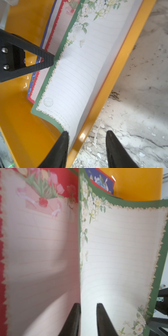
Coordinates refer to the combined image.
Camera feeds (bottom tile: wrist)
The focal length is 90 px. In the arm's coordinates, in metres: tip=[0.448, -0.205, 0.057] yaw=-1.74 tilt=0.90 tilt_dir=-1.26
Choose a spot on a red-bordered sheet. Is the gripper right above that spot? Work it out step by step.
Red-bordered sheet: at (39, 255)
Where the gripper would land: (79, 302)
Error right in the image ≈ -0.034 m
Error up in the image ≈ 0.050 m
Image right, in the arm's axes = (cos(yaw), sin(yaw)) = (cos(-1.74), sin(-1.74)) = (-0.168, -0.986)
Image up, in the arm's axes = (-sin(yaw), cos(yaw)) = (0.986, -0.168)
Move = error right × image right + error up × image up = -0.034 × (-0.168, -0.986) + 0.050 × (0.986, -0.168) = (0.055, 0.025) m
New position = tip + move = (0.448, -0.205) + (0.055, 0.025) = (0.503, -0.180) m
Length of the move = √(0.055² + 0.025²) = 0.060 m
Lined up (within 0.02 m)? 0.060 ≥ 0.02, so no
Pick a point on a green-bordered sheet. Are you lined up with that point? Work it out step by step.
Green-bordered sheet: at (118, 255)
Where the gripper would land: (79, 302)
Error right in the image ≈ 0.065 m
Error up in the image ≈ 0.043 m
Image right, in the arm's axes = (cos(yaw), sin(yaw)) = (cos(-1.74), sin(-1.74)) = (-0.168, -0.986)
Image up, in the arm's axes = (-sin(yaw), cos(yaw)) = (0.986, -0.168)
Move = error right × image right + error up × image up = 0.065 × (-0.168, -0.986) + 0.043 × (0.986, -0.168) = (0.031, -0.071) m
New position = tip + move = (0.448, -0.205) + (0.031, -0.071) = (0.479, -0.276) m
Length of the move = √(0.031² + (-0.071)²) = 0.077 m
Lined up (within 0.02 m)? 0.077 ≥ 0.02, so no
